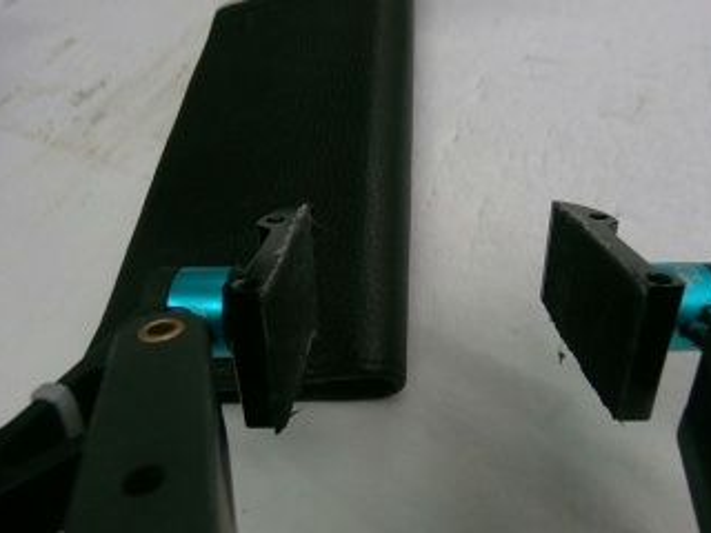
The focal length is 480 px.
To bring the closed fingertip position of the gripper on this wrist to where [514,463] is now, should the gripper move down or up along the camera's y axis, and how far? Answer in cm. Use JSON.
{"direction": "down", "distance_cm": 3.7}

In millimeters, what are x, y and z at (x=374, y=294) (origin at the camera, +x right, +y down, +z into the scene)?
(5, 7, 119)

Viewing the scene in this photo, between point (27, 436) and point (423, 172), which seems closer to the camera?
point (27, 436)

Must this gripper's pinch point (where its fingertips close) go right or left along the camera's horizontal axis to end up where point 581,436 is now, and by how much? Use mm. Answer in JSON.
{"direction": "right", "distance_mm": 32}

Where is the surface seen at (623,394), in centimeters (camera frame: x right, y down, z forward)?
(4.2, 2.0, 7.2)

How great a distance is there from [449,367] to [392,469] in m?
0.03

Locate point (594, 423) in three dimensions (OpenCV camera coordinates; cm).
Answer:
(5.3, 3.5, 10.2)

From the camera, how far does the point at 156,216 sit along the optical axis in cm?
16.1

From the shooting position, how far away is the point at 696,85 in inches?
5.43

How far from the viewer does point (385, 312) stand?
0.12 meters

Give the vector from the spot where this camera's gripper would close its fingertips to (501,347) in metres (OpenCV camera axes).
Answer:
(0.019, 0.014, 0.007)

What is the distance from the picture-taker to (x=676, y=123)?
13.4cm

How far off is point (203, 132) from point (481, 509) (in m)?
0.15

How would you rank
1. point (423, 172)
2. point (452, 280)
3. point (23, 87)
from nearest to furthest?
point (452, 280) → point (423, 172) → point (23, 87)

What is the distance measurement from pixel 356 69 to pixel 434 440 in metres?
0.12

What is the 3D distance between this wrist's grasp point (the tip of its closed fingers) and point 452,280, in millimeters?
24

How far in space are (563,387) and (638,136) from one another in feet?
0.26

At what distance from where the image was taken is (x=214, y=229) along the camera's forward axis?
0.15 metres

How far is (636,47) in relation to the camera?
0.15 metres

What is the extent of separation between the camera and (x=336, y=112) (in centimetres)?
15.8

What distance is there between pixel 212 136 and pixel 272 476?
0.12 metres

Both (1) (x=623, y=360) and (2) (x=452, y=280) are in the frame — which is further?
(2) (x=452, y=280)

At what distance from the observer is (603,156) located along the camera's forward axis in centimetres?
13.7

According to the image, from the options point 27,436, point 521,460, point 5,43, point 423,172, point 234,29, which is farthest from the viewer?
point 5,43

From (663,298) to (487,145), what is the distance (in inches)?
3.91

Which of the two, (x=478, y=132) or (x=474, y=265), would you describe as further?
(x=478, y=132)

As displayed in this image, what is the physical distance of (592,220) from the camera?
0.280 feet
